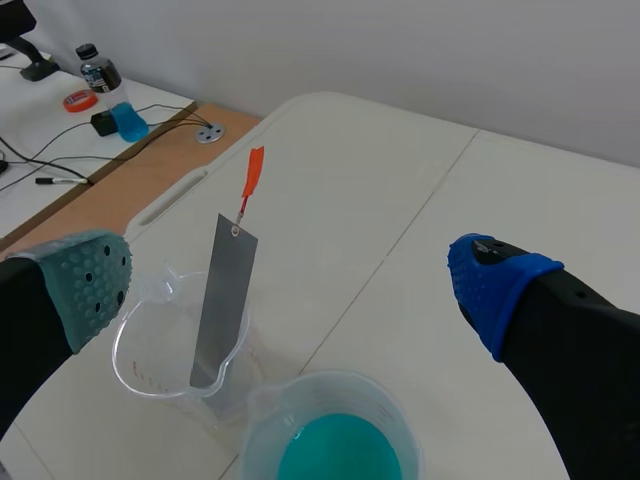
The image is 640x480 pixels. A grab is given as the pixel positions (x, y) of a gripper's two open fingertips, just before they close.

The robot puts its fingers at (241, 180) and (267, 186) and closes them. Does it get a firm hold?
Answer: Yes

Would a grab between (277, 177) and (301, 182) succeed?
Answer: No

